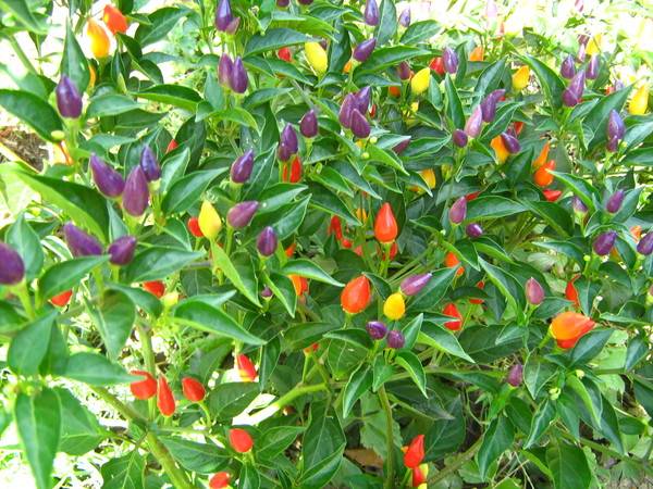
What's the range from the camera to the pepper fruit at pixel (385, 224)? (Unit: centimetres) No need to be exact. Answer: 64
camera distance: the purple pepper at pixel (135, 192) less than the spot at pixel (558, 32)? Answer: Yes.
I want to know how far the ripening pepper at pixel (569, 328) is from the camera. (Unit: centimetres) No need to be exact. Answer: 62
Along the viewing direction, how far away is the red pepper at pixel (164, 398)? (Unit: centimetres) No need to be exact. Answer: 64
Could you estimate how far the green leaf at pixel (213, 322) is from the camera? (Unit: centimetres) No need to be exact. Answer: 52
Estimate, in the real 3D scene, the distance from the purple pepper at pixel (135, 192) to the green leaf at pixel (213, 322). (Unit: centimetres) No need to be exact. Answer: 7
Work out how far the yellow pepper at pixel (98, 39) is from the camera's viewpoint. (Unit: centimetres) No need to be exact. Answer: 61
